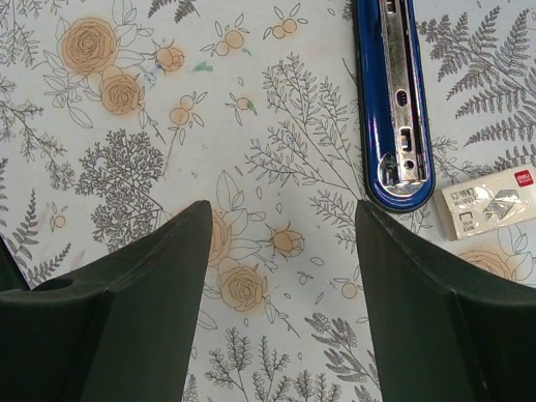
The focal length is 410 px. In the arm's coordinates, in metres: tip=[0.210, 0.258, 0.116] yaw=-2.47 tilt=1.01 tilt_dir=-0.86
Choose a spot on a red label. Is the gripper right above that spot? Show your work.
Red label: pixel (525, 179)
Spot straight below the gripper: (295, 212)
Offset right in the picture ≈ 0.129 m
Offset up in the picture ≈ 0.018 m
Picture right, in the arm's axes = (cos(yaw), sin(yaw)) = (cos(-2.47), sin(-2.47)) = (-0.783, -0.622)
Picture up, in the arm's axes = (-sin(yaw), cos(yaw)) = (0.622, -0.783)
Move = offset right × picture right + offset up × picture up = 0.129 × (-0.783, -0.622) + 0.018 × (0.622, -0.783) = (-0.090, -0.094) m
New position = tip + move = (0.210, 0.258) + (-0.090, -0.094) = (0.120, 0.164) m
Distance to move = √((-0.090)² + (-0.094)²) = 0.130 m
Lined up (within 0.02 m)? 0.130 ≥ 0.02, so no
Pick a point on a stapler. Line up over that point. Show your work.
Stapler: pixel (397, 159)
Spot straight below the gripper: (295, 212)
Offset right in the picture ≈ 0.056 m
Offset up in the picture ≈ 0.028 m
Picture right, in the arm's axes = (cos(yaw), sin(yaw)) = (cos(-2.47), sin(-2.47)) = (-0.783, -0.622)
Picture up, in the arm's axes = (-sin(yaw), cos(yaw)) = (0.622, -0.783)
Move = offset right × picture right + offset up × picture up = 0.056 × (-0.783, -0.622) + 0.028 × (0.622, -0.783) = (-0.026, -0.057) m
New position = tip + move = (0.210, 0.258) + (-0.026, -0.057) = (0.184, 0.201) m
Distance to move = √((-0.026)² + (-0.057)²) = 0.063 m
Lined up before the move (within 0.02 m)? 0.063 ≥ 0.02, so no
